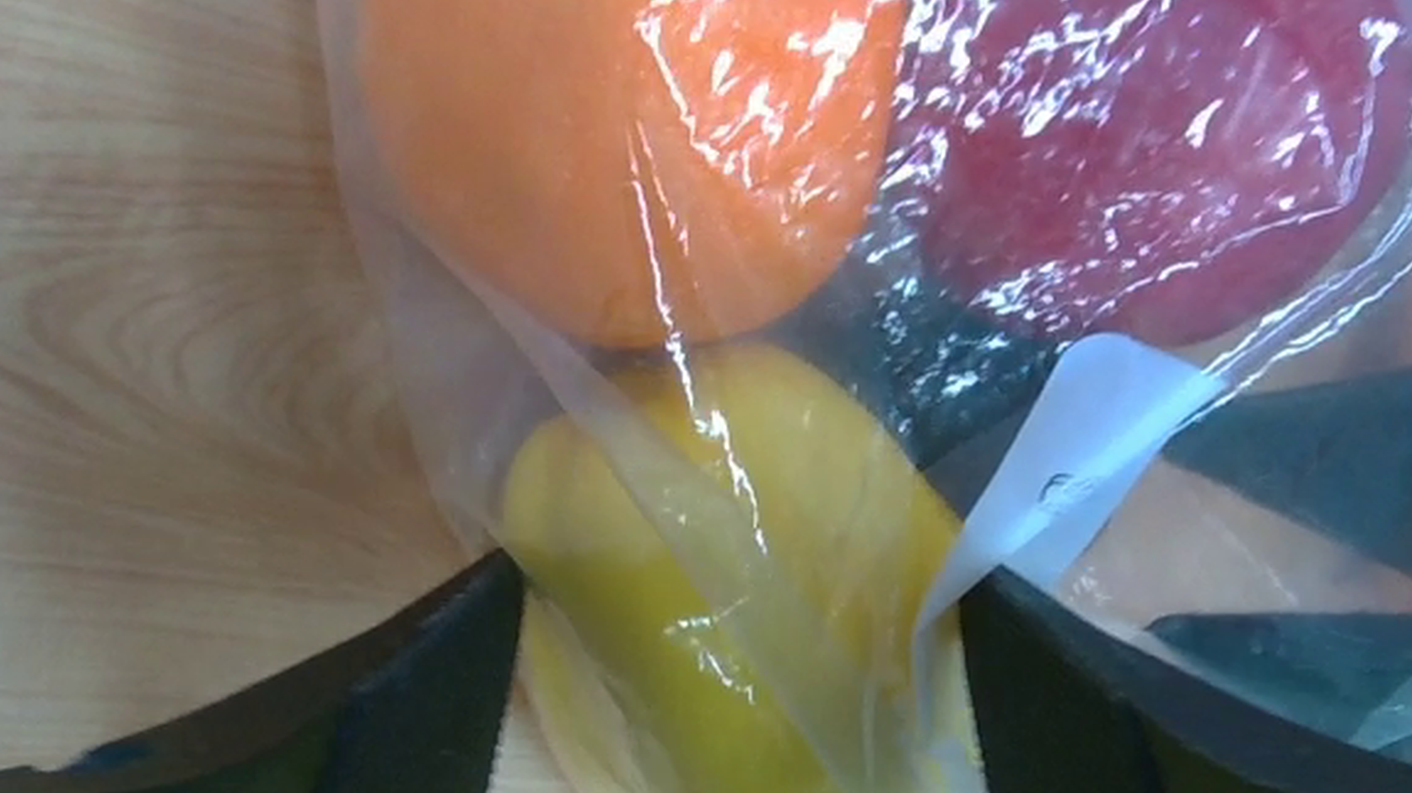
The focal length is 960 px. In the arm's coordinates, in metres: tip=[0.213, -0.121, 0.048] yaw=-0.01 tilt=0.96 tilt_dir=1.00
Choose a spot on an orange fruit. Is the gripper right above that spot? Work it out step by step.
Orange fruit: pixel (627, 62)
Going straight down, the gripper lands at: (738, 588)
Offset right in the image ~ -0.019 m
Offset up in the image ~ 0.076 m
Image right, in the arm's axes = (cos(yaw), sin(yaw)) = (cos(-0.01), sin(-0.01)) = (1.000, -0.010)
Image up, in the arm's axes = (-sin(yaw), cos(yaw)) = (0.010, 1.000)
Move = offset right * image right + offset up * image up = -0.019 * (1.000, -0.010) + 0.076 * (0.010, 1.000) = (-0.018, 0.076) m
New position = tip + move = (0.213, -0.121) + (-0.018, 0.076) = (0.195, -0.045) m
Length of the move = sqrt((-0.018)**2 + 0.076**2) = 0.078 m
Lined up (within 0.02 m)? 0.078 >= 0.02, so no
